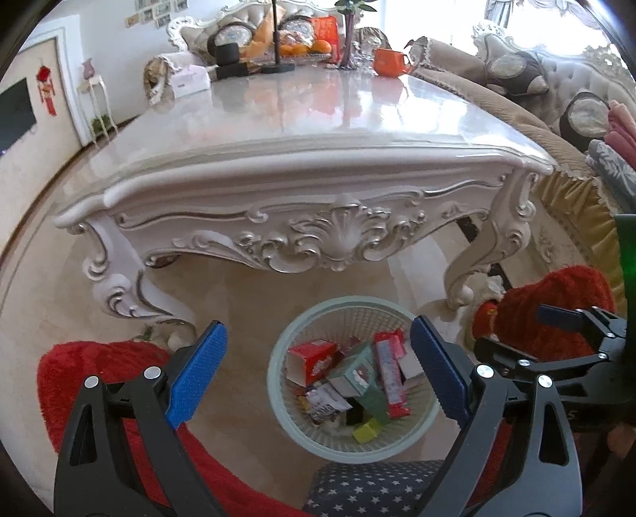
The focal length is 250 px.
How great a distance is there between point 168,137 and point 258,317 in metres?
0.488

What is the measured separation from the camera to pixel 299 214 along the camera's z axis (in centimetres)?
27.8

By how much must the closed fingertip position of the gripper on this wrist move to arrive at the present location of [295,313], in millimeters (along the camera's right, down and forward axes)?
(-58, 108, 491)

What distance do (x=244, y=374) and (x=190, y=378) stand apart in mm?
513

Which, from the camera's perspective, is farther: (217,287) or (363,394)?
(217,287)

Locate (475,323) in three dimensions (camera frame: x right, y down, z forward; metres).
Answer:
(0.414, 0.171, 0.529)

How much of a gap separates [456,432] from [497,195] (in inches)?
21.25

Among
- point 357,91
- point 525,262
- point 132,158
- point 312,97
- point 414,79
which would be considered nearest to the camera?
point 132,158

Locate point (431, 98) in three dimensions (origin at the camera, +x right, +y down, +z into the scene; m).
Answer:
(0.212, -0.296, 0.348)

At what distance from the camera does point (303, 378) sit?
32.5 cm

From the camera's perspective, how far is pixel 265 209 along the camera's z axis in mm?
261

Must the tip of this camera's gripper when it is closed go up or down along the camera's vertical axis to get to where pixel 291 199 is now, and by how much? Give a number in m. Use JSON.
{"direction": "up", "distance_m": 0.097}

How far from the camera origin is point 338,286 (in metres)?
0.673

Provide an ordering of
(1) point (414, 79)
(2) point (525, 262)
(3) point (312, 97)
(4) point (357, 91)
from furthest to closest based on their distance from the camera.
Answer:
(2) point (525, 262) > (1) point (414, 79) > (4) point (357, 91) > (3) point (312, 97)

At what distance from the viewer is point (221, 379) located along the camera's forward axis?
50.2 centimetres

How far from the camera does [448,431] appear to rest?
1.349 feet

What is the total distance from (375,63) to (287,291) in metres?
0.683

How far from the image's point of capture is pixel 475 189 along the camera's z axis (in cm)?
31.6

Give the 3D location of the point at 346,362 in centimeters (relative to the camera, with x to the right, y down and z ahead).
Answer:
(4.4, 15.8, 34.5)

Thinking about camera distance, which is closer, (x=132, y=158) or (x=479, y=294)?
(x=132, y=158)

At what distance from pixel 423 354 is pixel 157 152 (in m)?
0.281

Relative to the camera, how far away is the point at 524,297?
30.7 centimetres

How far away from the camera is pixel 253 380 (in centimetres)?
50.7

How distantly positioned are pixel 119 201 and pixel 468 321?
77.8 cm

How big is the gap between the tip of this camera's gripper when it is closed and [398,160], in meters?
0.163

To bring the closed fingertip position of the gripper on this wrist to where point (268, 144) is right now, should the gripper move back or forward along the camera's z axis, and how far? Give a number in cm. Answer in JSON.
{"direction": "forward", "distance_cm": 5.9}

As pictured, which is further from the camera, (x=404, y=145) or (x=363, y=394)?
(x=363, y=394)
